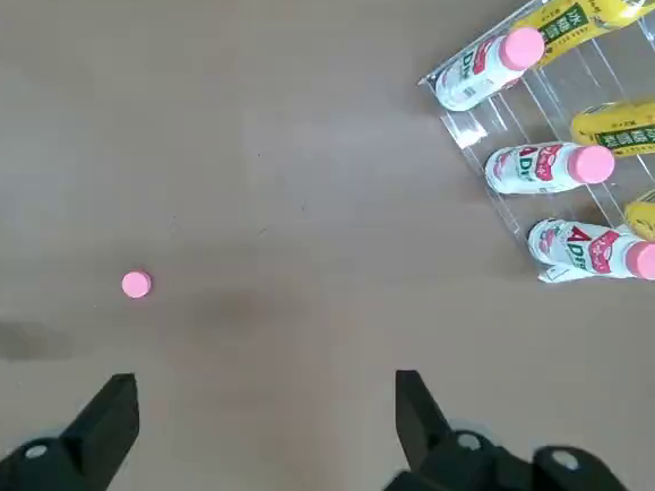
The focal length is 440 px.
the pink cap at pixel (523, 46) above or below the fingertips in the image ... Above.
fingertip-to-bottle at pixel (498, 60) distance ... 428 millimetres.
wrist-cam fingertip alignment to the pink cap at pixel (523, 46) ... Right by 234 millimetres, up by 194 millimetres.
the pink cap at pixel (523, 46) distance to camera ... 431 millimetres.
